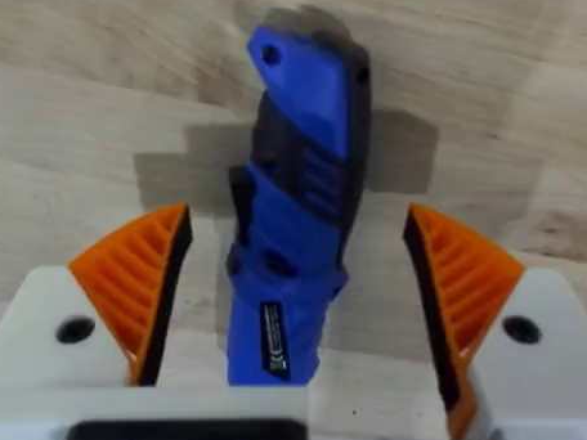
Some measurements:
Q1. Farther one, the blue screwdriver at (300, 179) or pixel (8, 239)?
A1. The more distant is pixel (8, 239).

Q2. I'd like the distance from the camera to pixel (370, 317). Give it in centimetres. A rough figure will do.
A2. Close to 28 cm.

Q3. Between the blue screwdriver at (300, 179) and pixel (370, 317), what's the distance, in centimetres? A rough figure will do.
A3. Just about 12 cm.

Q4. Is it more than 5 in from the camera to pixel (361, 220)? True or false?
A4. true

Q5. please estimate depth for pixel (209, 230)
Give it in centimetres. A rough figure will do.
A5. 25 cm.

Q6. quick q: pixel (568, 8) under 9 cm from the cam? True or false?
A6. false

